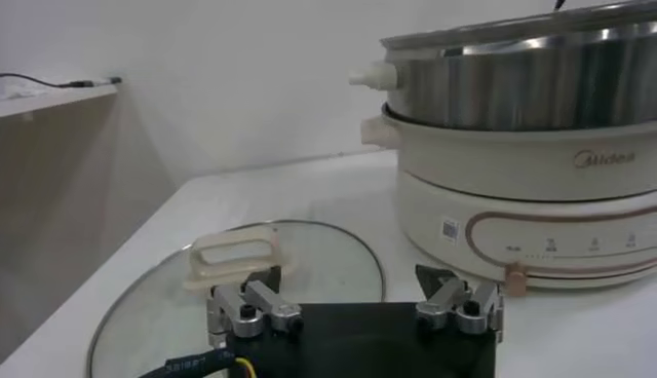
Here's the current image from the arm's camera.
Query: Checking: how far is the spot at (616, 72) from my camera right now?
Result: About 0.202 meters
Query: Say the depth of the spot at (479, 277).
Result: About 0.306 meters
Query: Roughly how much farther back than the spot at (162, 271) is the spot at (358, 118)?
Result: About 0.285 meters
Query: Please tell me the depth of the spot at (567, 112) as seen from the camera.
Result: About 0.217 meters
